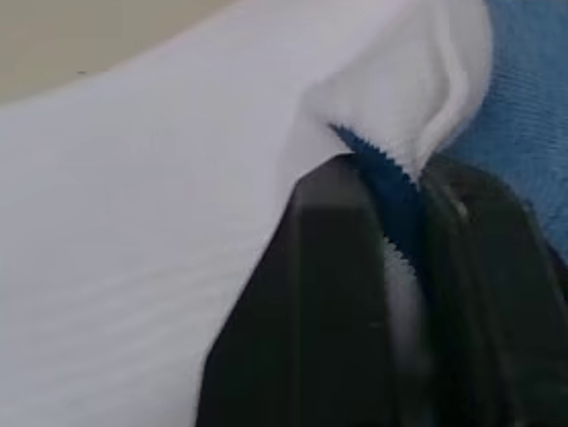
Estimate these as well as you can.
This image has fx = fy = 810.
Operator: Determine the distance from the spot at pixel (466, 43) to the spot at pixel (221, 425). Report lengths in inches.
Robot: 3.0 inches or so.
Operator: Please estimate how far the spot at pixel (360, 209) lies from the spot at pixel (33, 76). Report lengths in inches.
Robot: It comes to 3.4 inches.
Operator: the depth at the spot at pixel (221, 425)? Report lengths in inches.
Robot: Maybe 2.5 inches.
Operator: Which is farther away in this picture, the spot at pixel (360, 209) or the spot at pixel (329, 154)?
Robot: The more distant is the spot at pixel (329, 154).
Operator: Need depth of the spot at pixel (466, 43) from the camera. Report lengths in inches.
Robot: 4.7 inches, roughly.
Operator: Depth reading at the spot at pixel (491, 86)? Report lengths in inches.
Robot: 5.0 inches.
Operator: Of the spot at pixel (33, 76) and the spot at pixel (7, 340), is the latter farther from the camera?
Robot: no
